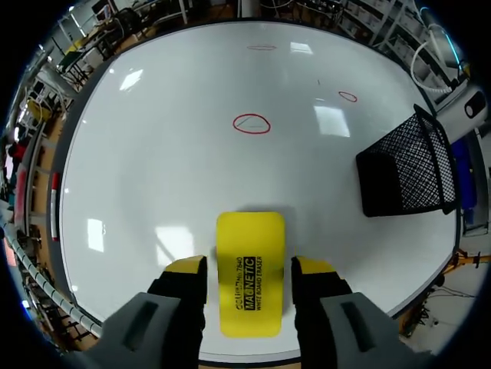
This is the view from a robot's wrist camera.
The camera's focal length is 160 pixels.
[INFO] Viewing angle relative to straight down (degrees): 13
